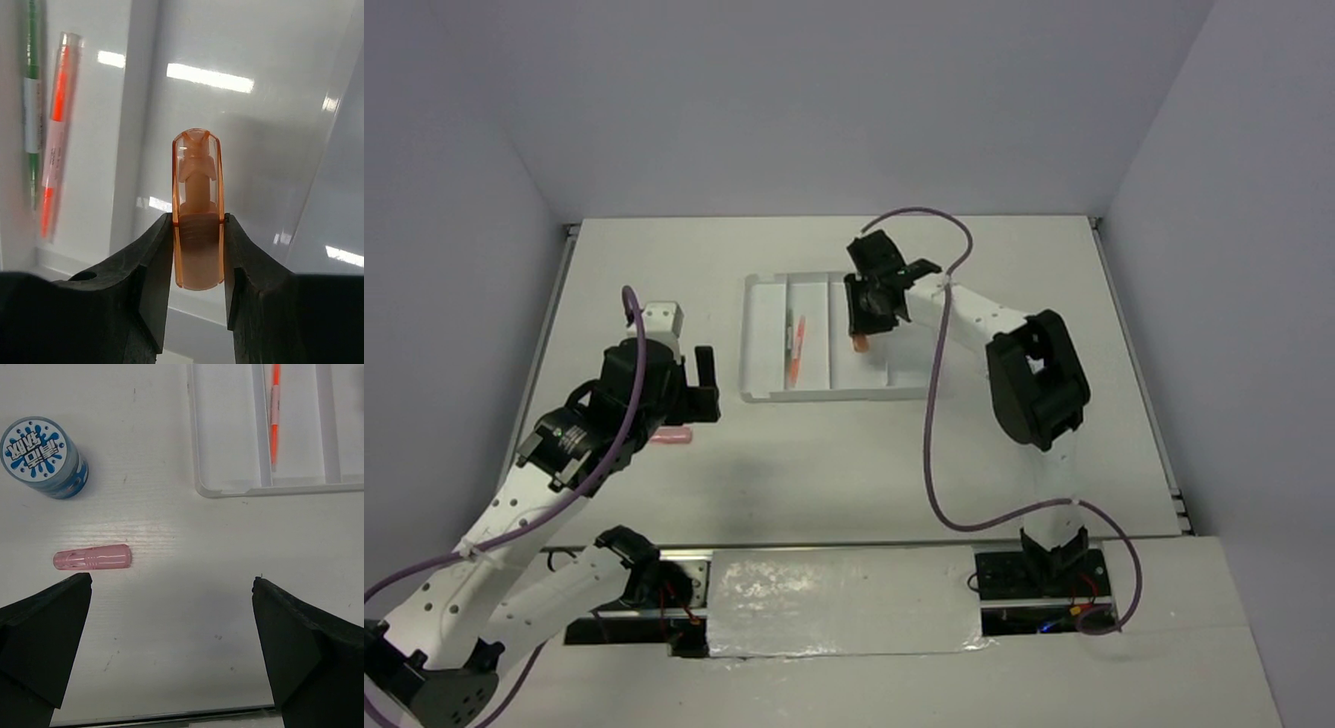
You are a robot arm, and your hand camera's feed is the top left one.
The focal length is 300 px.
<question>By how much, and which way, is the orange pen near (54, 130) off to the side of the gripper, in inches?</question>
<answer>3.8 in to the left</answer>
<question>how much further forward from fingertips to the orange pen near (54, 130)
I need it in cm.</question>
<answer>7.0 cm</answer>
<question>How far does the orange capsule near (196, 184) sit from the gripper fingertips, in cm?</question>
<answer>2.2 cm</answer>
